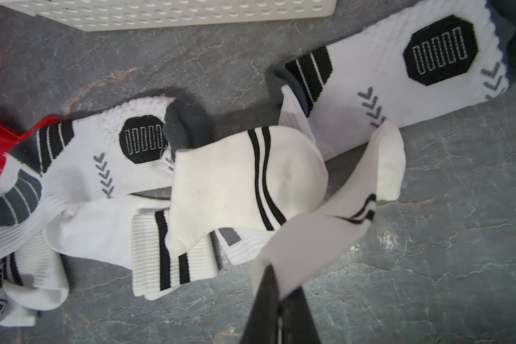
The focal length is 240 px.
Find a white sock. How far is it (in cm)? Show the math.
Position in the image: (443, 55)
Edges: (384, 19), (429, 118)
Apparent size = √((429 - 384)² + (118 - 19)²) = 109 px
True size ≈ 8.9 cm
Distance = focal length · true size / apparent size = 240 · 8.9 / 109 = 19.6 cm
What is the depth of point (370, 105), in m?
0.218
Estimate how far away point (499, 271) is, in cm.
21.0
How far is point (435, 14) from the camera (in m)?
0.197
